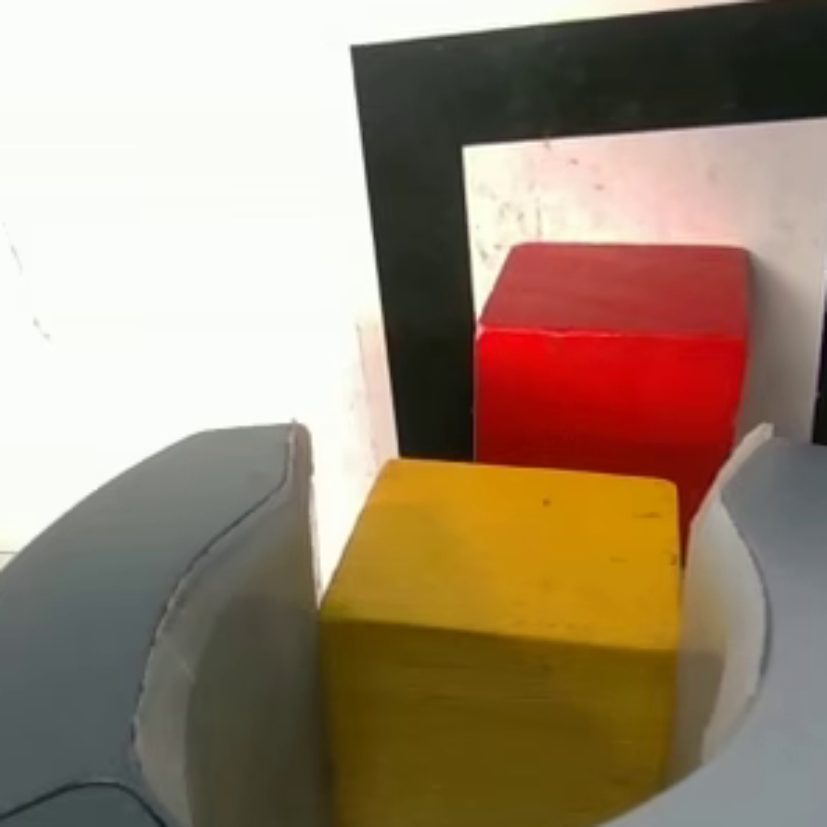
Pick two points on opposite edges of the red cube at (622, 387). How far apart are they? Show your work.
True size: about 3.8 cm
Edges: (478, 380), (739, 393)
Apparent size = sqrt((739 - 478)^2 + (393 - 380)^2) = 261 px
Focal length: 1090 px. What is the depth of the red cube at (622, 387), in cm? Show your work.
Depth = focal length * true size / apparent size = 1090 * 3.8 / 261 = 15.9 cm
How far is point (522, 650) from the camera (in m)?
0.117
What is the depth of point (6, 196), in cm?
22.1
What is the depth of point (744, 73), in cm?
17.2
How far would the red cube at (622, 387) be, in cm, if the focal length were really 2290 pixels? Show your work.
Depth = focal length * true size / apparent size = 2290 * 3.8 / 261 = 33.3 cm
